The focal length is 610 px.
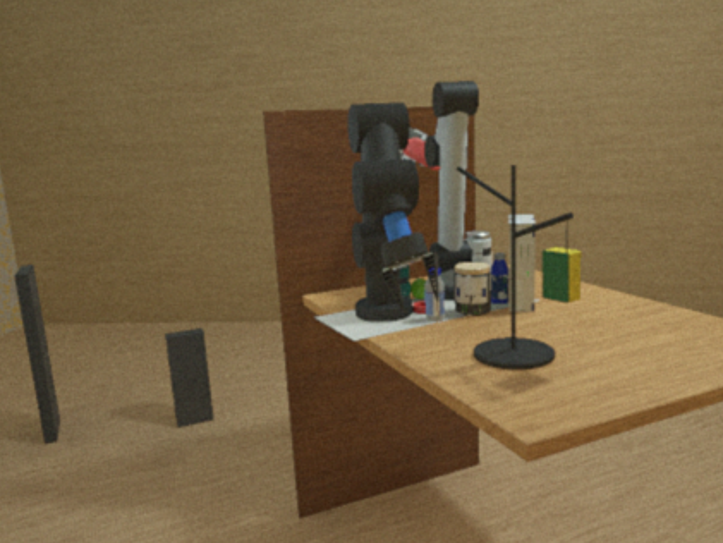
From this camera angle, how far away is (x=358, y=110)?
1.347 meters

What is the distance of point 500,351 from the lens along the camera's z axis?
1177 millimetres

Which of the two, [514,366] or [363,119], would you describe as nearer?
[514,366]

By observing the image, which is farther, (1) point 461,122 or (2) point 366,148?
(1) point 461,122

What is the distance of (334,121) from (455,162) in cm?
57.5

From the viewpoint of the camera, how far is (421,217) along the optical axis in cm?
213.4

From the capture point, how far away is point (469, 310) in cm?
145.8

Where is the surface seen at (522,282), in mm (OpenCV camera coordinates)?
(392, 27, 1463)

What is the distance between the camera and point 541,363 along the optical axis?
1116 mm

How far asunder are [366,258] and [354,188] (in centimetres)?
19.8

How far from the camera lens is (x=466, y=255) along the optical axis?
63.39 inches

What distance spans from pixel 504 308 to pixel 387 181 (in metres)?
0.499

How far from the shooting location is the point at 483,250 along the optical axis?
171.9cm

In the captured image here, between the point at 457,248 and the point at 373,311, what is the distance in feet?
1.034

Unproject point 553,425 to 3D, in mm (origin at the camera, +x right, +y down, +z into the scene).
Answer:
(286, 228, 895)

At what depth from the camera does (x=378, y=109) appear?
1358mm

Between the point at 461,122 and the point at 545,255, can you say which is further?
the point at 461,122
